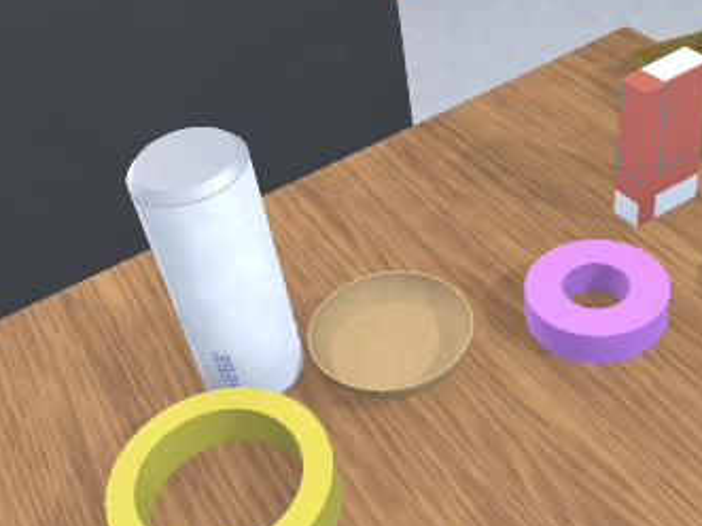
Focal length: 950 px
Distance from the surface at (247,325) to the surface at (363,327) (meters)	0.083 meters
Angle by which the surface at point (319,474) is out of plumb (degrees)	89 degrees
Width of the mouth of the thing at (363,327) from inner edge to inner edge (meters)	0.079 meters
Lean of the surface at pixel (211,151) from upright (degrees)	90 degrees
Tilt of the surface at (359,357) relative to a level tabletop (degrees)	0 degrees
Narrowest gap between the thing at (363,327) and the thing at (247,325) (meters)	0.004 meters
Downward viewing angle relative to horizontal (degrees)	41 degrees
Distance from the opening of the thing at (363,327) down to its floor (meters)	0.014 meters
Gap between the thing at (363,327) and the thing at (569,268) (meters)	0.027 meters
